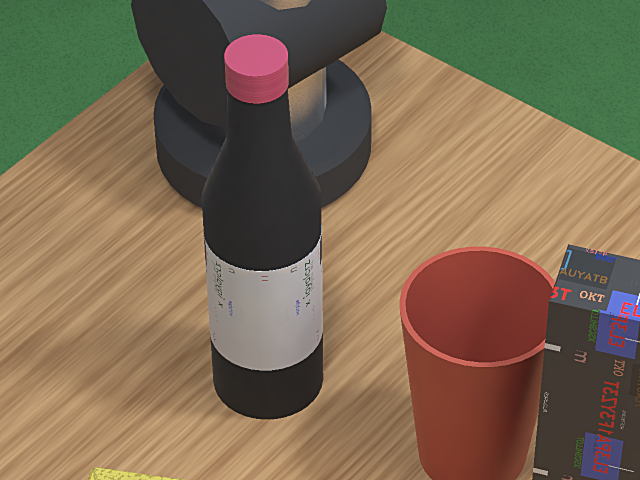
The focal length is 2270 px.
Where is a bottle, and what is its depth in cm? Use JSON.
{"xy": [263, 245], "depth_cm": 111.7}
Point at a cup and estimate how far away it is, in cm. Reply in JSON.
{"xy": [475, 325], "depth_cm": 117.1}
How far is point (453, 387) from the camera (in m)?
1.104
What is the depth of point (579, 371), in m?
1.043
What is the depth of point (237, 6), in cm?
122.0
